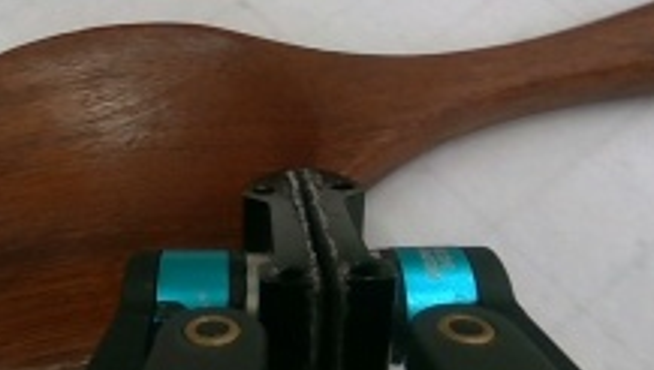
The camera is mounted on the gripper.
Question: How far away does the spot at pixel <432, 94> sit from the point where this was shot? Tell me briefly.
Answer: The distance between the lens and the spot at pixel <432, 94> is 110 millimetres.

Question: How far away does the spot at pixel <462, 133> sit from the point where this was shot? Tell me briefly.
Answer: The distance between the lens and the spot at pixel <462, 133> is 130 millimetres.

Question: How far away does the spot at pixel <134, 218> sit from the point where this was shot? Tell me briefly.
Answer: The distance between the lens and the spot at pixel <134, 218> is 107 millimetres.

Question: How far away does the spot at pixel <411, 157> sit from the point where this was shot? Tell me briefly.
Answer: The distance between the lens and the spot at pixel <411, 157> is 118 millimetres.

